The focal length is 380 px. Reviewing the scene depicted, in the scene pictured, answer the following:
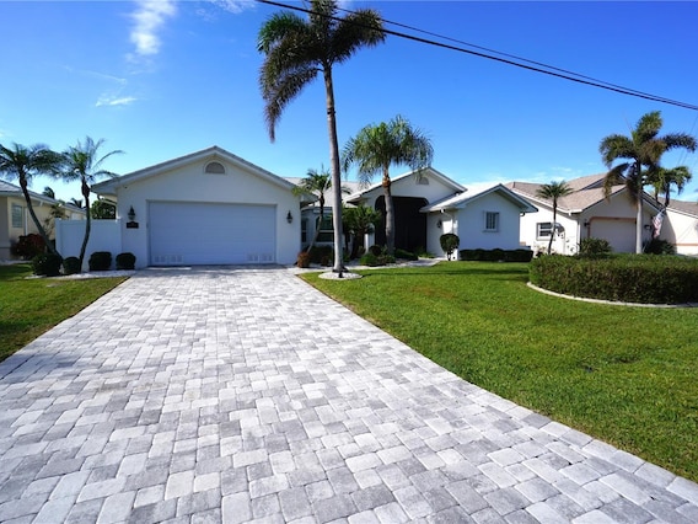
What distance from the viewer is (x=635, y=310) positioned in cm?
779

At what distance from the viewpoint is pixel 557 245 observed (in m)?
26.0

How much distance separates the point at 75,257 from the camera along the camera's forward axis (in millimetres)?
13860

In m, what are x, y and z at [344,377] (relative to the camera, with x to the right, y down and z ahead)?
(-0.05, 1.35, 4.43)

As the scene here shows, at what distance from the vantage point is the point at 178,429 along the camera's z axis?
3.28 meters

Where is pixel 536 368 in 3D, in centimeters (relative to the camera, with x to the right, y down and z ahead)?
(231, 131, 456)

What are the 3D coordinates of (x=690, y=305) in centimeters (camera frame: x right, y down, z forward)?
(778, 100, 834)

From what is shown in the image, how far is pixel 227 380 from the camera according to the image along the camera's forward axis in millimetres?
4334

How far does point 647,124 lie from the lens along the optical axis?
68.7 feet

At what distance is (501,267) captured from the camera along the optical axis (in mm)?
16284

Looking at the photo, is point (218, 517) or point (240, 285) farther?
point (240, 285)

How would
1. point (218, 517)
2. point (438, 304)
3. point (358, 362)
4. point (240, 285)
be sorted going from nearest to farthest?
1. point (218, 517)
2. point (358, 362)
3. point (438, 304)
4. point (240, 285)

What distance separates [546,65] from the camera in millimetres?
8670

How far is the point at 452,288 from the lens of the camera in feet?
33.6

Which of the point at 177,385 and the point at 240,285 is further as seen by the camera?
the point at 240,285

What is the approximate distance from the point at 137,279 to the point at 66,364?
7773 mm

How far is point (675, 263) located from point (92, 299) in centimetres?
1400

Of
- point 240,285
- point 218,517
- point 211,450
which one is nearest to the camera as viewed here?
point 218,517

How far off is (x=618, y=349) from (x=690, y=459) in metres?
2.88

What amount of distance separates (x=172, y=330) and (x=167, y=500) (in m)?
4.36

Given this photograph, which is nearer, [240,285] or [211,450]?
[211,450]

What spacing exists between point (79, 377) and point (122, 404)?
1.10 metres

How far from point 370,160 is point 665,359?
14693 millimetres
